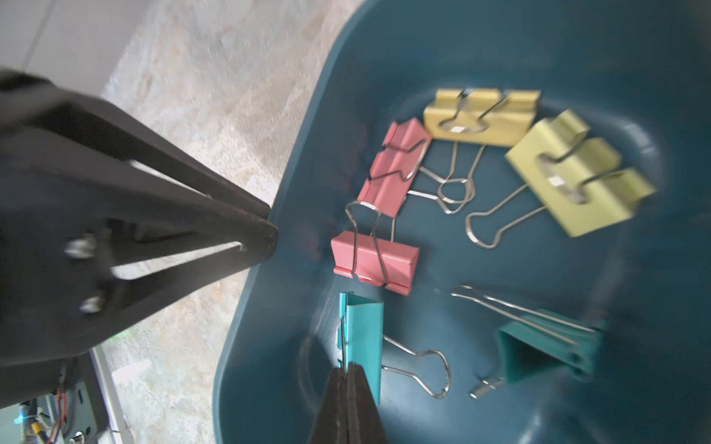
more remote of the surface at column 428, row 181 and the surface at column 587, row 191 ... the surface at column 428, row 181
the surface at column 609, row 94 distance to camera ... 11 centimeters
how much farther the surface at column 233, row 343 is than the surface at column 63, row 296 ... 6 centimeters
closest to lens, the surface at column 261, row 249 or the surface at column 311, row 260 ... the surface at column 261, row 249
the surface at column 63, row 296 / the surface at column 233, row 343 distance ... 7 centimeters
